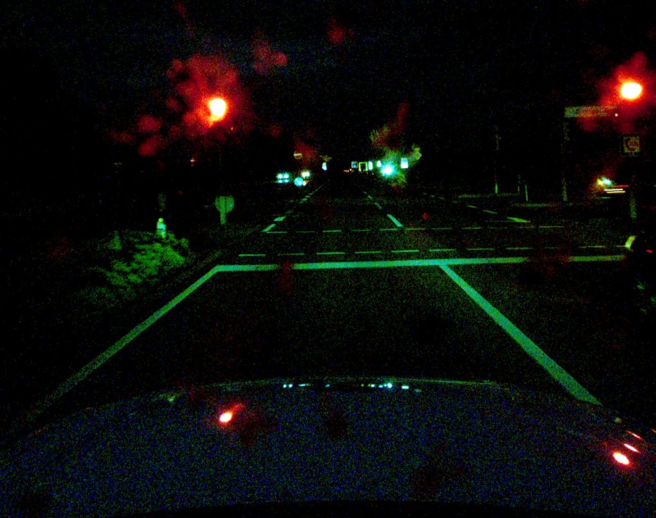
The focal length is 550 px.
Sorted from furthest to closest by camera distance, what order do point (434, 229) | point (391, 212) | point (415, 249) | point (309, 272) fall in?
point (391, 212)
point (434, 229)
point (415, 249)
point (309, 272)

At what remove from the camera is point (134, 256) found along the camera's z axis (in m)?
7.89

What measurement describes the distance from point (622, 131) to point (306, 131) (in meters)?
26.9

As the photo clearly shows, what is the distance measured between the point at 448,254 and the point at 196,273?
13.8 ft

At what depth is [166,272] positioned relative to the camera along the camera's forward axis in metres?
7.58

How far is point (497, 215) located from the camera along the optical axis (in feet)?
56.3

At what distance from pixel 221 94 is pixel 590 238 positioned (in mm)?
9699

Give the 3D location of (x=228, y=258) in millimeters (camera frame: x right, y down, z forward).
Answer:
(-1734, -20, 9710)

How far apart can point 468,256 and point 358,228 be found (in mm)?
5258

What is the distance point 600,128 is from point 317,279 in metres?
10.3

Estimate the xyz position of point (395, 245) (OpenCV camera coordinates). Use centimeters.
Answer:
(133, -26, 1093)

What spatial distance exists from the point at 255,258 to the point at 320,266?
5.07 ft

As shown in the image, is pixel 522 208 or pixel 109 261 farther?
pixel 522 208

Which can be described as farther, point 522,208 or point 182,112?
point 182,112

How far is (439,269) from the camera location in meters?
8.20

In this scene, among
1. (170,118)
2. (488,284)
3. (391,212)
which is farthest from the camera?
(170,118)

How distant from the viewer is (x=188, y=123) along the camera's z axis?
39217 millimetres

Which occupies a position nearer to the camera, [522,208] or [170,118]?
[522,208]

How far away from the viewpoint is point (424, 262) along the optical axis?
8870mm

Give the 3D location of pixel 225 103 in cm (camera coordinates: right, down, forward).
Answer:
(-276, -409, 1430)

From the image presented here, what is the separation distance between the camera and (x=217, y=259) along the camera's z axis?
31.6 ft

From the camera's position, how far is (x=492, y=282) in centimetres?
717

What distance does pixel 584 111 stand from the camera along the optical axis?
2090 cm
